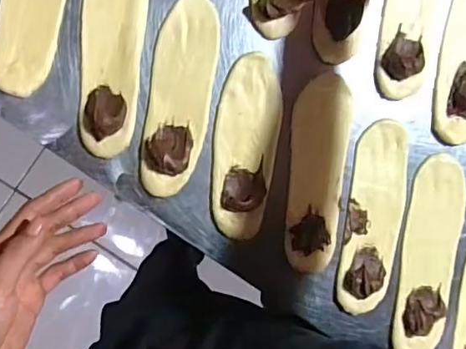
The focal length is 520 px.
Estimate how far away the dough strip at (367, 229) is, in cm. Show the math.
Endpoints: (389, 120), (359, 315)
Actual size ≈ 21.1 cm
Size in pixels = √((389 − 359)² + (315 − 120)²) = 197 px
Depth = focal length × actual size / size in pixels = 520 × 21.1 / 197 = 55.7 cm
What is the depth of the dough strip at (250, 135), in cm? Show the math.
Endpoints: (260, 53), (229, 238)
Actual size ≈ 19.6 cm
Size in pixels = √((260 − 229)² + (238 − 53)²) = 188 px
Depth = focal length × actual size / size in pixels = 520 × 19.6 / 188 = 54.2 cm
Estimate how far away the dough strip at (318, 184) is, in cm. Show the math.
Endpoints: (327, 71), (304, 273)
Actual size ≈ 21.7 cm
Size in pixels = √((327 − 304)² + (273 − 71)²) = 203 px
Depth = focal length × actual size / size in pixels = 520 × 21.7 / 203 = 55.6 cm
